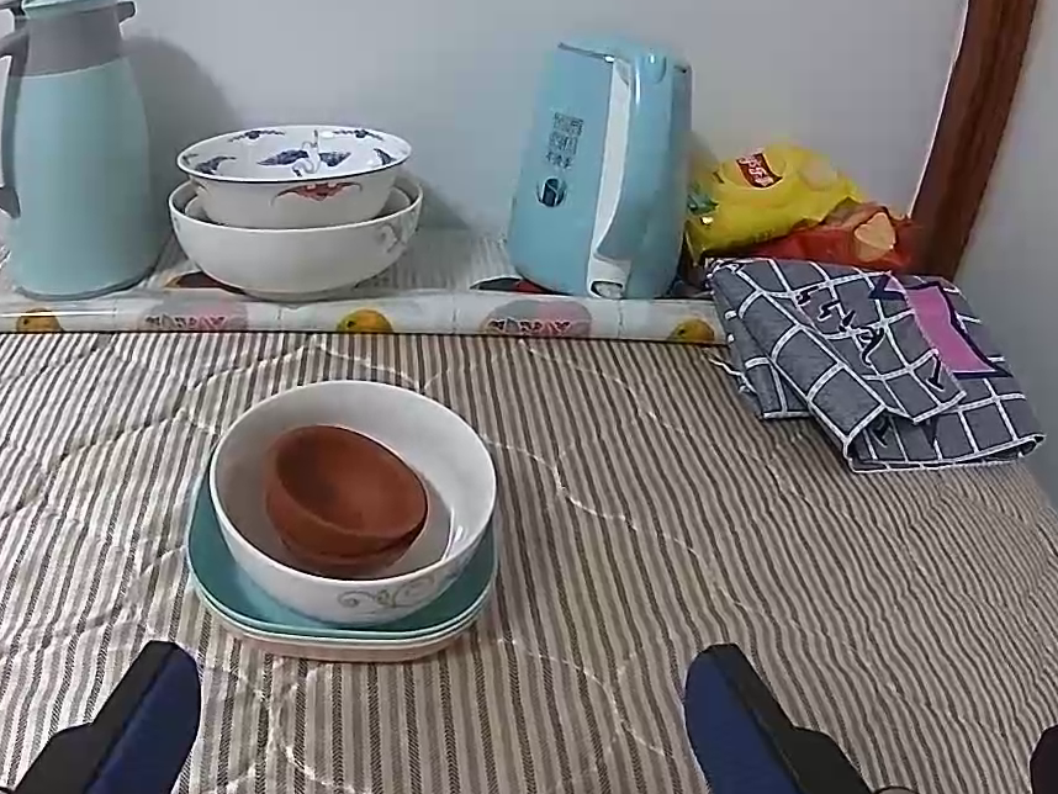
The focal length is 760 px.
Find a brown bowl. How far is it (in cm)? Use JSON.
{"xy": [343, 486], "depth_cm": 33.5}
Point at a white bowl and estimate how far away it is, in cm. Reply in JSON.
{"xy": [445, 573], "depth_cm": 30.7}
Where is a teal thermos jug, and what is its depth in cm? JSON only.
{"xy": [74, 139], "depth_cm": 47.1}
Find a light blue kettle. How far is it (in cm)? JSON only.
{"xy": [606, 169], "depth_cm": 51.6}
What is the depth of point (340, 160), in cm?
60.9
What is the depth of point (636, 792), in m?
0.289
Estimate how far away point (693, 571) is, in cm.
39.4
